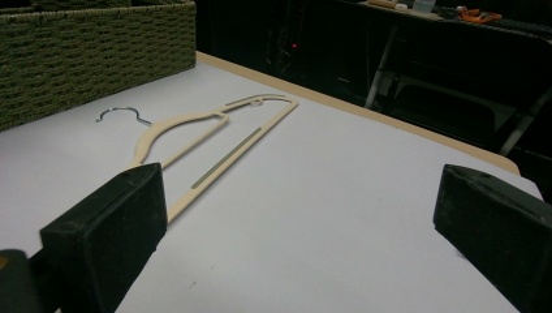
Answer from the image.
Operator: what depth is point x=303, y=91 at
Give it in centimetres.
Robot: The depth is 57.1 centimetres.
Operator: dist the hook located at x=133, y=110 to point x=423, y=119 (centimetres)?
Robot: I get 101.0 centimetres.
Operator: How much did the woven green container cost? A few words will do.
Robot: Can't tell from the photo.
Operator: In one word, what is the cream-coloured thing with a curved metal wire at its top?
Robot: Hanger
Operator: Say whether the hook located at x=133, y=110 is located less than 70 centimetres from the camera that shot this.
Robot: yes
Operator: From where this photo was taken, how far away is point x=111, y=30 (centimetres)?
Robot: I'd estimate 39.8 centimetres.
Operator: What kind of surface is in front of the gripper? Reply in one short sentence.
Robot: It is a flat white tabletop with a light wood-coloured edge.
